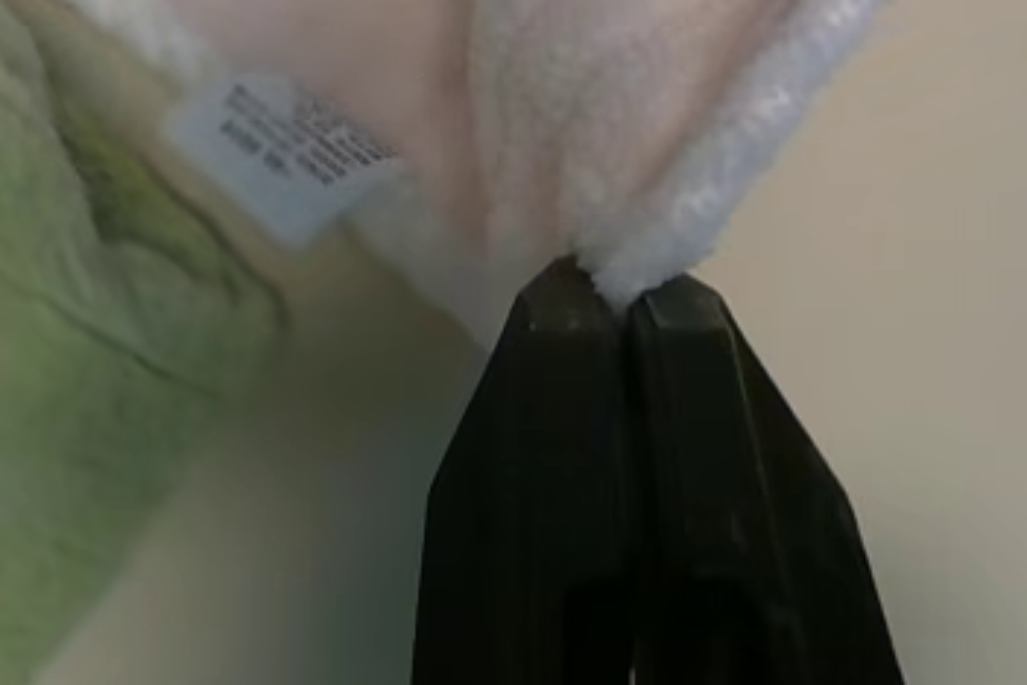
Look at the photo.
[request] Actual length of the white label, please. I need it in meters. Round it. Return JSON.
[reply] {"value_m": 0.03}
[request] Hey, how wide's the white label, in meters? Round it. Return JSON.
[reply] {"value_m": 0.02}
